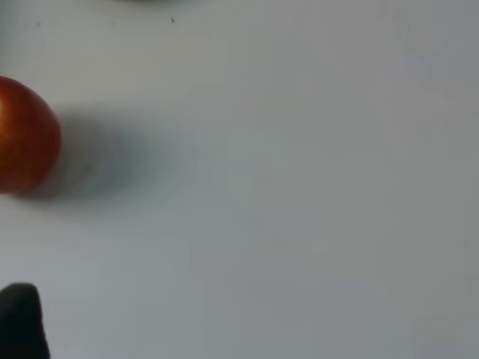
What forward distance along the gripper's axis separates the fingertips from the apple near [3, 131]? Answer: 26 centimeters
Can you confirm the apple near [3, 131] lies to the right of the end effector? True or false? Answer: false
